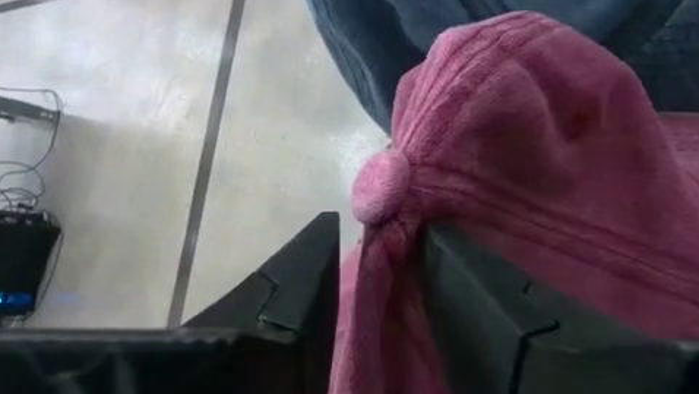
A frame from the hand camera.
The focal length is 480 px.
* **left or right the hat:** Right
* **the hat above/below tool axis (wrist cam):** 0.5 centimetres up
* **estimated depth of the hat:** 11.9 centimetres
